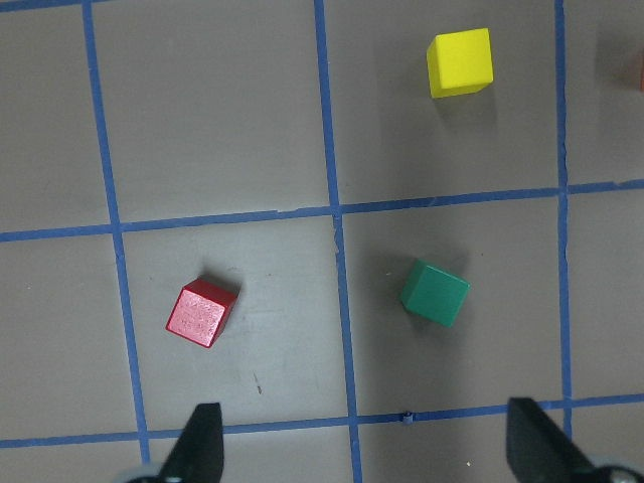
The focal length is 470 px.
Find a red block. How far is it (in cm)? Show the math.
Location: (202, 309)
Edge pixels: (188, 340), (213, 284)
Apparent size = sqrt((213 - 188)^2 + (340 - 284)^2) = 61 px
Real size ≈ 6.3 cm
Depth = focal length * real size / apparent size = 470 * 6.3 / 61 = 48.5 cm
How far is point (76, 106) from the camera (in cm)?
49.0
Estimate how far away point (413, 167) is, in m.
0.493
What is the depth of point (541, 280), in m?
0.505
